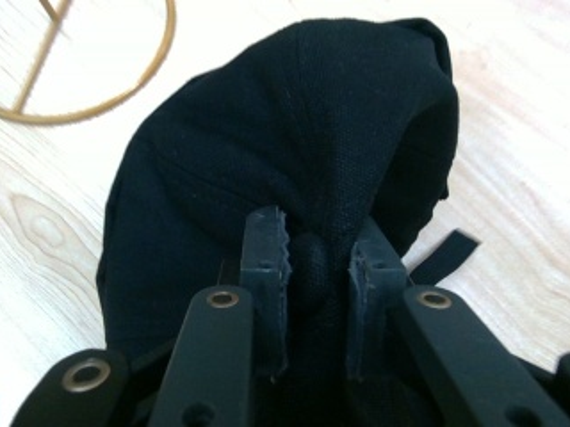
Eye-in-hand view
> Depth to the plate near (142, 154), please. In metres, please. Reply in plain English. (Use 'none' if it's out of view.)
none
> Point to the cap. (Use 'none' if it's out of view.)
(289, 134)
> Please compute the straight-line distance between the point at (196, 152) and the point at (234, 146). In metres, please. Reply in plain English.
The distance is about 0.017 metres.
